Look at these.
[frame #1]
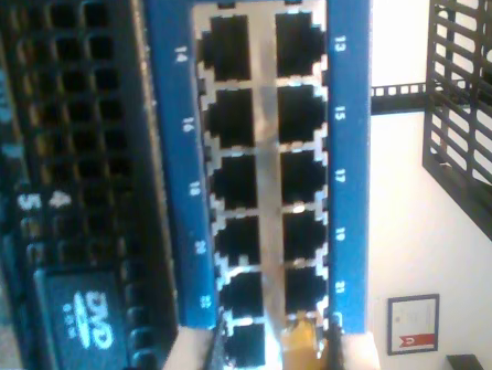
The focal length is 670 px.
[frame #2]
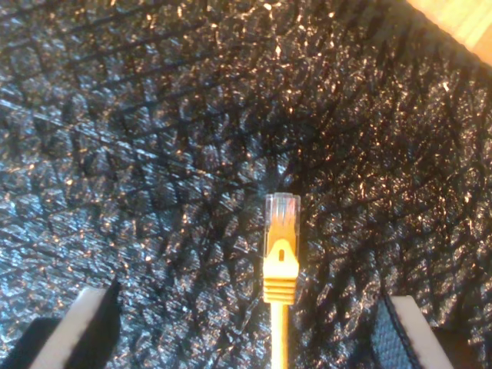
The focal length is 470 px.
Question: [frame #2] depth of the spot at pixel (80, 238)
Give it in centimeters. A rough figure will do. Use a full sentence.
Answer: The camera sees the spot at pixel (80, 238) at a depth of 16 cm.

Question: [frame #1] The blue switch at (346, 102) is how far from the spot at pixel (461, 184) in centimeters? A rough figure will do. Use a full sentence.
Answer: A straight line from the spot at pixel (461, 184) to the blue switch at (346, 102) would be 38 cm long.

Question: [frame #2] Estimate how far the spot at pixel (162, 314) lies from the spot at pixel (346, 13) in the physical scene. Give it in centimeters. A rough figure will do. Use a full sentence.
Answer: The real-world distance between the spot at pixel (346, 13) and the spot at pixel (162, 314) is approximately 12 cm.

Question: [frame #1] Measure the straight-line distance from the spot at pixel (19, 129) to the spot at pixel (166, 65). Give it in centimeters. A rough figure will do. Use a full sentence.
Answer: The straight-line distance between the spot at pixel (19, 129) and the spot at pixel (166, 65) is 3 cm.

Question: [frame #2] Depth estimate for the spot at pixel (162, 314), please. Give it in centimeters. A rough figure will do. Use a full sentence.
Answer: The depth of the spot at pixel (162, 314) is 17 cm.

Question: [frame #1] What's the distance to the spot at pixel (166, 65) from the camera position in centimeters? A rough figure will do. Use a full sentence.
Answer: The distance between the lens and the spot at pixel (166, 65) is 13 cm.

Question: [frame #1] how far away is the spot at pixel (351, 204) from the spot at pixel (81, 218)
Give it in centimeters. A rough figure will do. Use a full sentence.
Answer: The spot at pixel (351, 204) lies at a distance from the spot at pixel (81, 218) of about 6 cm.

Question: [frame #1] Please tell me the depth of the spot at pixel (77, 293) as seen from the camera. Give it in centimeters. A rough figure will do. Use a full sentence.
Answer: The spot at pixel (77, 293) has a depth from the camera of 14 cm.

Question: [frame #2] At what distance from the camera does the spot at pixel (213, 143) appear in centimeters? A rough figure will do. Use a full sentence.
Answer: The distance between the camera and the spot at pixel (213, 143) comes out to 15 cm.

